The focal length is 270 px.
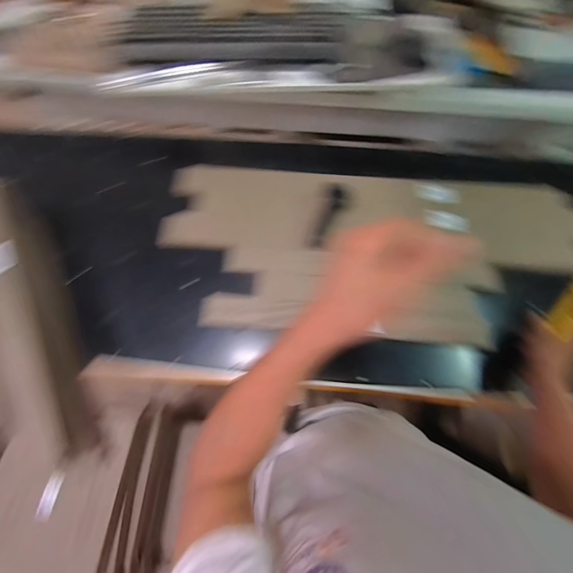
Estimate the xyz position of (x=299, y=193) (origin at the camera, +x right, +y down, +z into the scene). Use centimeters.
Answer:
(2.7, -20.3, 59.7)

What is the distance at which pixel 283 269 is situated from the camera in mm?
604

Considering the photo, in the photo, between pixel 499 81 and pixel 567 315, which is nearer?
pixel 567 315

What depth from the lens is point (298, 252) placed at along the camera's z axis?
60.3 cm

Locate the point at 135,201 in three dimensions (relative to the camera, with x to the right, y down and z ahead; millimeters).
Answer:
(-389, -218, 707)

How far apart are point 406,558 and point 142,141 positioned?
0.883 metres

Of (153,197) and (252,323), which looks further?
(153,197)

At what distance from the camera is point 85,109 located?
0.906m

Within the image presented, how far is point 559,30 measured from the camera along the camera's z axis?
65.6cm

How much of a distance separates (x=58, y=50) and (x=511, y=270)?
3.585 ft

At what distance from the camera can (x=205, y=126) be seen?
1.057 meters

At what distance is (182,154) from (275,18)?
379 mm

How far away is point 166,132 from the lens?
101.7cm

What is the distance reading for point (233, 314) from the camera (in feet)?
1.909

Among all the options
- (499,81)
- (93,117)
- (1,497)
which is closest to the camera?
(499,81)

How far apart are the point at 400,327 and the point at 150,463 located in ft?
3.016

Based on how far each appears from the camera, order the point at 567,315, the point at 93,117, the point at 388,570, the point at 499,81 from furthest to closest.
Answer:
the point at 93,117
the point at 499,81
the point at 567,315
the point at 388,570

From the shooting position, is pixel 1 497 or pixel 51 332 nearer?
pixel 51 332

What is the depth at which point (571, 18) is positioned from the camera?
2.106 feet

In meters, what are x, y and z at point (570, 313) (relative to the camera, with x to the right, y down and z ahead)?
(0.514, 0.048, 0.497)

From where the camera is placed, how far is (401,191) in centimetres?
63.0

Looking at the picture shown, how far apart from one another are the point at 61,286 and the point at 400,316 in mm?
708

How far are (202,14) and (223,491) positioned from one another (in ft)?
2.439
